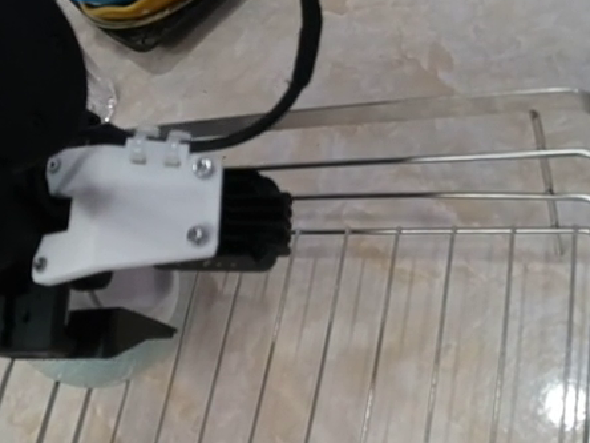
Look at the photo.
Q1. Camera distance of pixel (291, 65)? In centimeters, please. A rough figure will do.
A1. around 48 cm

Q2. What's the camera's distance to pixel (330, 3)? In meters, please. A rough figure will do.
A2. around 0.49 m

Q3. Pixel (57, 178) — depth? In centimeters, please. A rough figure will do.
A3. around 25 cm

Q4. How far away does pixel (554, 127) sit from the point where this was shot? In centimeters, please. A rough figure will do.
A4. around 37 cm

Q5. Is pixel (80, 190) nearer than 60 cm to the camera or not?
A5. yes

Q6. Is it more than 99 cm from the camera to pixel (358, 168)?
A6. no

